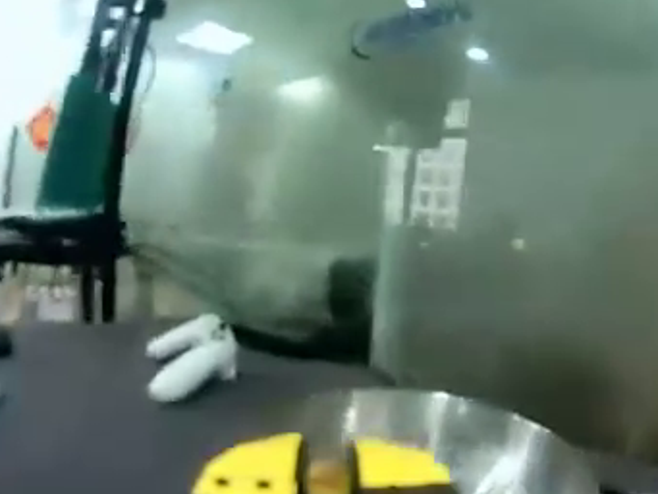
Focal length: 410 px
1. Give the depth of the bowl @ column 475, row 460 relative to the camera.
About 9in
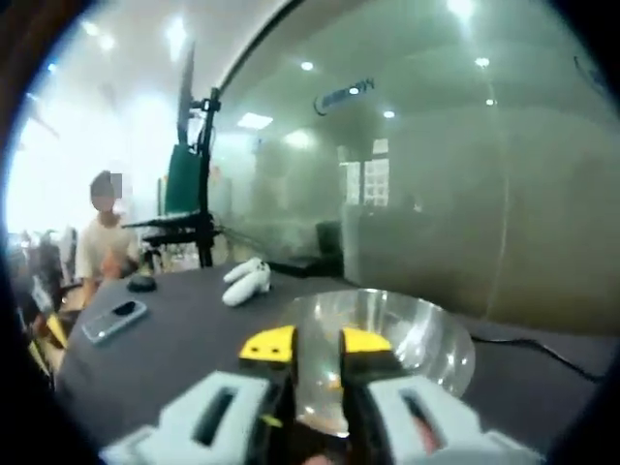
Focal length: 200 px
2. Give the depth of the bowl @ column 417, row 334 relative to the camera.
About 7in
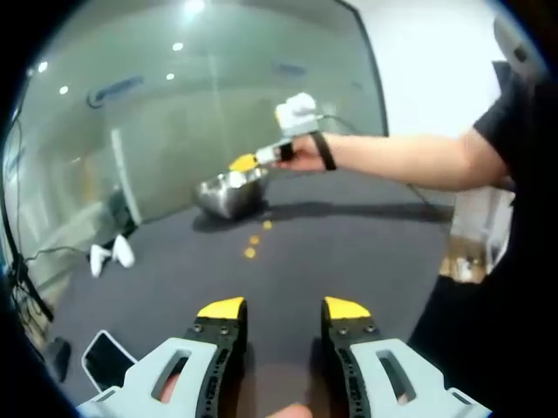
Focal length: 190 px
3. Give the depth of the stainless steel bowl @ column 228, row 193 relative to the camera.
About 14in
